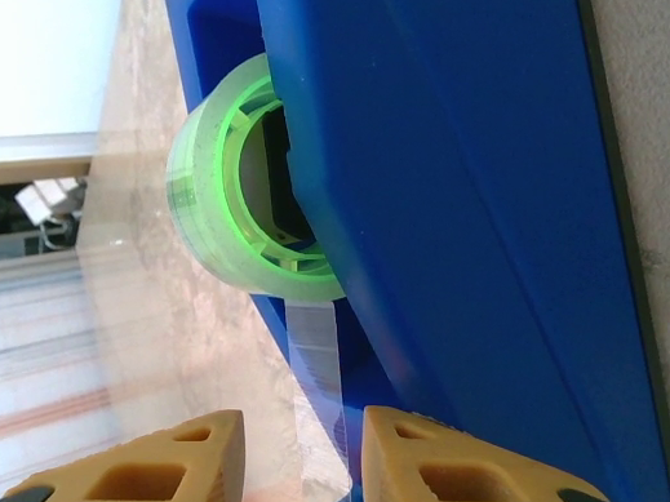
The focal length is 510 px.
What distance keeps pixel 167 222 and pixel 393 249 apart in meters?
0.330

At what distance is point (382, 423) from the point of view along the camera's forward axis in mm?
84

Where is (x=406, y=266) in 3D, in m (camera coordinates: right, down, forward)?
(0.010, 0.002, 0.076)

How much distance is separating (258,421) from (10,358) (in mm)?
719

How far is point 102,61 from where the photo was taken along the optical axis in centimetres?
52.1

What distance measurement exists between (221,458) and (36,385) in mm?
905

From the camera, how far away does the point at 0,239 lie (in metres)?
3.317

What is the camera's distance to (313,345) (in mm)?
91

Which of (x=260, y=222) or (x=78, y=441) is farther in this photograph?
(x=78, y=441)

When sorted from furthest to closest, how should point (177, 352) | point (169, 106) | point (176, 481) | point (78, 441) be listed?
point (78, 441), point (177, 352), point (169, 106), point (176, 481)

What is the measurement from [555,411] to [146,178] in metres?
0.381

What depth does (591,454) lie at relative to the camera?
0.092 meters

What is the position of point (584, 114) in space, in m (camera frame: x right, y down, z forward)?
(0.046, -0.025, 0.096)

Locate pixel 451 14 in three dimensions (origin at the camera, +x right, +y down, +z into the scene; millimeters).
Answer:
(18, -37, 81)

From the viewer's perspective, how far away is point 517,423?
0.084 m

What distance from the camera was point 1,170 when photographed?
0.670m

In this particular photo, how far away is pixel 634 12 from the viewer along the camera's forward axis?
0.321 feet

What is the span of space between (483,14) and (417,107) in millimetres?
22

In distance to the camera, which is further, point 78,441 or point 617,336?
point 78,441

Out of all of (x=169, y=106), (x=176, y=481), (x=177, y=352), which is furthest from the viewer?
(x=177, y=352)

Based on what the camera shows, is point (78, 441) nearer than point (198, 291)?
No

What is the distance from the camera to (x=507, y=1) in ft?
0.287
